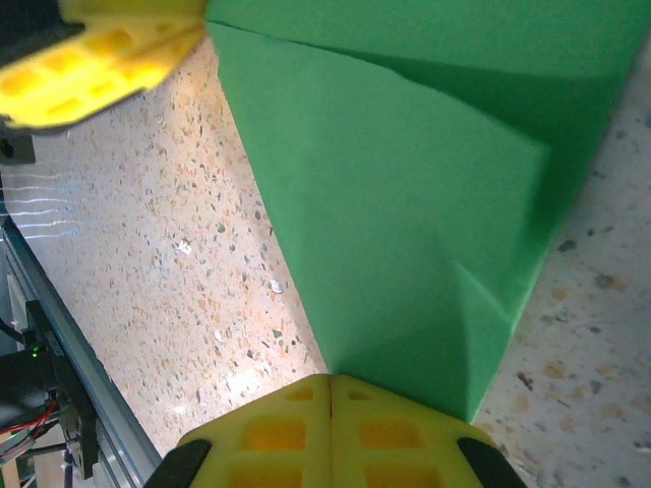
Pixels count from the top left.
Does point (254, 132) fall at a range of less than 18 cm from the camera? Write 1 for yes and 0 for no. 1
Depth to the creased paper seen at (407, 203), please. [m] 0.07 m
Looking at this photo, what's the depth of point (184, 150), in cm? 13 cm
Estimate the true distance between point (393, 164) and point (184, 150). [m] 0.09 m
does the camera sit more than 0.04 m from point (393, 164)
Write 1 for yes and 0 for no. 1
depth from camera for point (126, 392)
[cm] 23 cm
